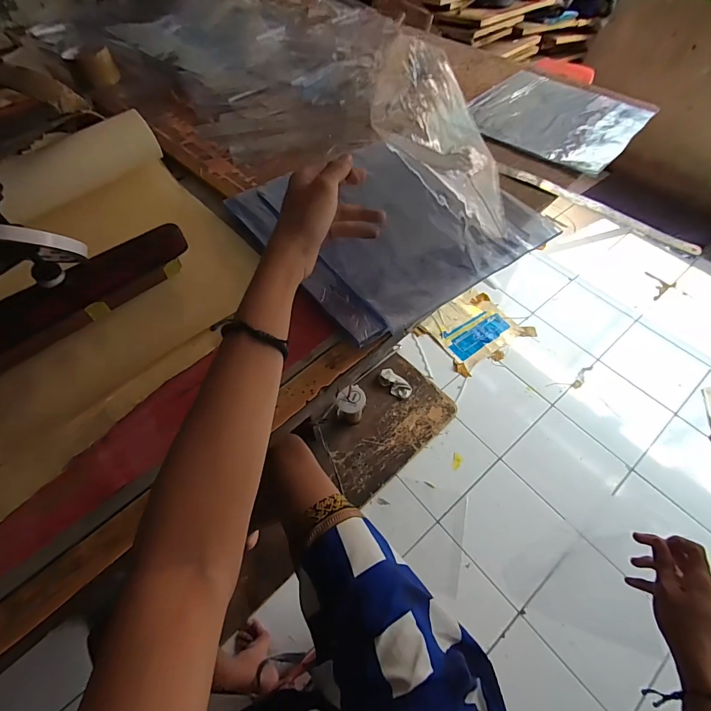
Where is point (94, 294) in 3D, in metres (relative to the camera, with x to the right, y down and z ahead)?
(-0.275, -0.064, 0.394)

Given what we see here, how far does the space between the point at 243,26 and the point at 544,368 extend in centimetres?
131.9

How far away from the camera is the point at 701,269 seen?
1.680m

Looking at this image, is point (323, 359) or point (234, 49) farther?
point (234, 49)

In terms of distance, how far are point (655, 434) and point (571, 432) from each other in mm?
263

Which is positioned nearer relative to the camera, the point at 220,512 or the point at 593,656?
the point at 220,512

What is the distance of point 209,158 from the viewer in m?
0.596

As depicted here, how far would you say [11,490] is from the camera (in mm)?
336

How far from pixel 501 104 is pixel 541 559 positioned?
112.0cm

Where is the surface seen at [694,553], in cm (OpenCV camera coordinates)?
(40.6, 23.8, 45.0)

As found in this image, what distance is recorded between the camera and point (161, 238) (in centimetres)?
42.1

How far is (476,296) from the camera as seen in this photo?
1.564 m

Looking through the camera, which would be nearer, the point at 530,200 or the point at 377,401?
the point at 530,200

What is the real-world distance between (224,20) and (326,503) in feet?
3.188

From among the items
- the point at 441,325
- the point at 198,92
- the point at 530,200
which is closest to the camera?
the point at 530,200

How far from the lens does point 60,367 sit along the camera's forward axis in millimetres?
391

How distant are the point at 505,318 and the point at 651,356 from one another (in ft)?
1.738

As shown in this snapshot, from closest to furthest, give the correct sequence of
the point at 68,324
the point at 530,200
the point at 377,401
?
the point at 68,324, the point at 530,200, the point at 377,401

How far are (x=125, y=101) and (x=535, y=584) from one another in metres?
1.477

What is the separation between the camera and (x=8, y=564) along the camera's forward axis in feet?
0.998

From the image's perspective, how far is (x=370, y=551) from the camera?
48.4 centimetres

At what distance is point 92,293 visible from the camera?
0.392m

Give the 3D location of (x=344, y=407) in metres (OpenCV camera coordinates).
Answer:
(-0.035, 0.162, 1.173)
